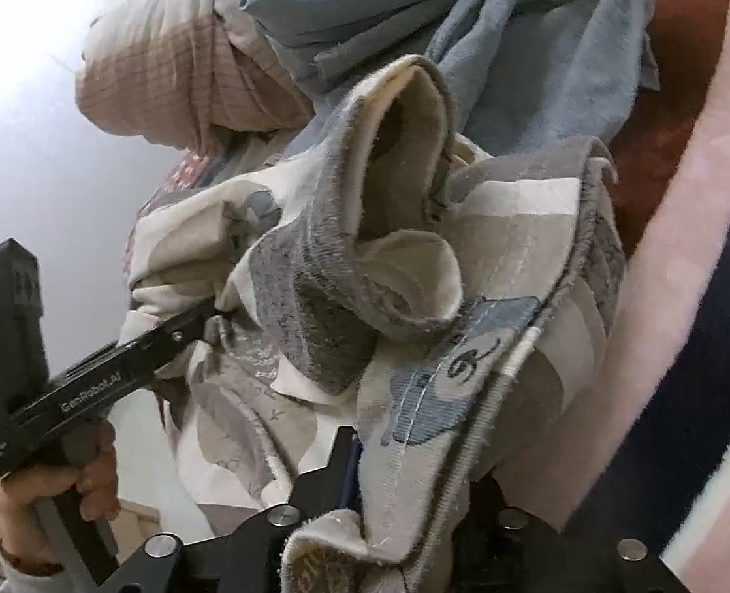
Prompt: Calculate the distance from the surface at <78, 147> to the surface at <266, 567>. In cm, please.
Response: It's about 191.2 cm.

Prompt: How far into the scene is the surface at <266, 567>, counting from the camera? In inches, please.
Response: It's about 2.3 in away.

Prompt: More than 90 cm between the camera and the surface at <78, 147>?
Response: yes

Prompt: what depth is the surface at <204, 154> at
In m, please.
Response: It's about 0.483 m away.

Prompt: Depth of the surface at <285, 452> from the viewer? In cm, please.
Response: About 13.5 cm from the camera.

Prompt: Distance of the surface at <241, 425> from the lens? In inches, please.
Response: Roughly 6.0 in.

